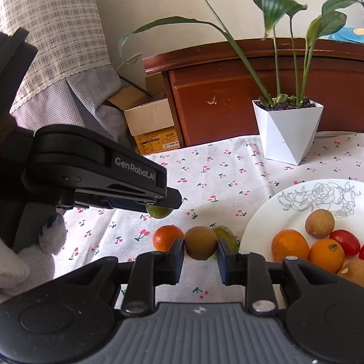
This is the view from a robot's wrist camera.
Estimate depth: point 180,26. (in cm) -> ~59.6 cm
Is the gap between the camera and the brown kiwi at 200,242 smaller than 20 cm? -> Yes
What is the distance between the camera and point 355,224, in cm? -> ~15.8 cm
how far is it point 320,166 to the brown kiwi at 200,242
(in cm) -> ~23.0 cm
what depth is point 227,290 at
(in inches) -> ~6.1 in
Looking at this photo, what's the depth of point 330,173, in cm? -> ~24.3 cm
